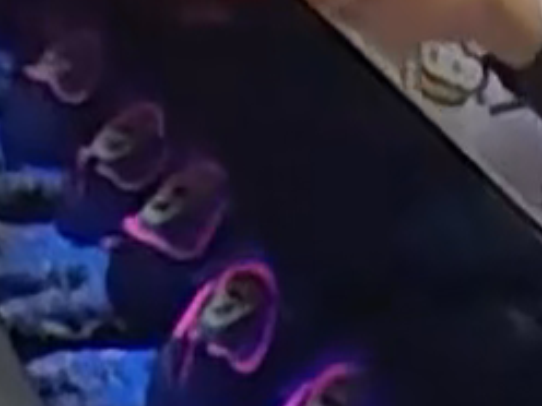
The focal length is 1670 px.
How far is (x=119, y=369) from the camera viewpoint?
93.4 centimetres

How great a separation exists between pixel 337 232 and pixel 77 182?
18.0cm

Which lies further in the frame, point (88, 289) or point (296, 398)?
point (88, 289)

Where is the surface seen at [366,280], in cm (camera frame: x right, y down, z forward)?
(6.4, 5.2, 111.6)

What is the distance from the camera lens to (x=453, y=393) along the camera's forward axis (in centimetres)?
111.0

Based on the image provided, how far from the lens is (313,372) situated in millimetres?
839

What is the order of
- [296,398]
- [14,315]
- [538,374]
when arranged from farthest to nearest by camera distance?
[538,374], [14,315], [296,398]

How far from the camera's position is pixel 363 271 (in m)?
1.112

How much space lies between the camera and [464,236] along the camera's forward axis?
108.5 centimetres

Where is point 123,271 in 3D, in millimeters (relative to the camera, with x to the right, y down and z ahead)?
(-87, 41, 992)

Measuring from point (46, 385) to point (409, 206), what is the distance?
0.971ft

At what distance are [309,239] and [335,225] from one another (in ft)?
0.064

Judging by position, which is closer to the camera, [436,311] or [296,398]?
[296,398]

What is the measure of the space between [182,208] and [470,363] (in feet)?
0.773

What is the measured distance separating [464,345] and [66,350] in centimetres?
28.5

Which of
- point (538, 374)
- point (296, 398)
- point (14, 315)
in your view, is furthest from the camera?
point (538, 374)

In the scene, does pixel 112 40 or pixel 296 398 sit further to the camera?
pixel 112 40

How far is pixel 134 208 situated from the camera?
3.326ft

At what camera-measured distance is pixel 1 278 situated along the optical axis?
1.000m

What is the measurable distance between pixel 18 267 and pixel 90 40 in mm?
203

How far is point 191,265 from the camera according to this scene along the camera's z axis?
975 millimetres

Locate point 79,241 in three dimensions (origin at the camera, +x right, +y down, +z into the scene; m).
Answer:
(-0.116, 0.023, 1.020)

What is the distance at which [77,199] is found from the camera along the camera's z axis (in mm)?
1045
